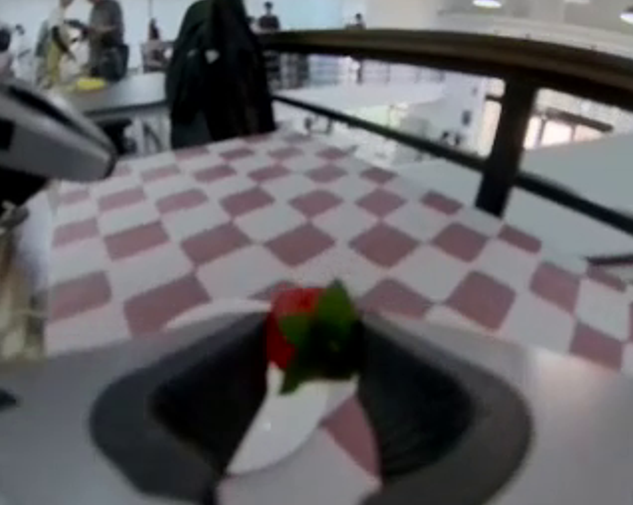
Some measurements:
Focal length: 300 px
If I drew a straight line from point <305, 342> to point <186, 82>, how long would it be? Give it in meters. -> about 0.975 m
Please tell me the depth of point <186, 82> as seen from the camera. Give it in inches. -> about 31.2 in
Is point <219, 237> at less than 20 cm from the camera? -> no
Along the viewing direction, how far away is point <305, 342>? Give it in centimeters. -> about 10.7 cm
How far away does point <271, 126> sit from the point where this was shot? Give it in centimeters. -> about 90.2 cm
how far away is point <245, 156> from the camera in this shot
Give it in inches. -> about 24.3 in
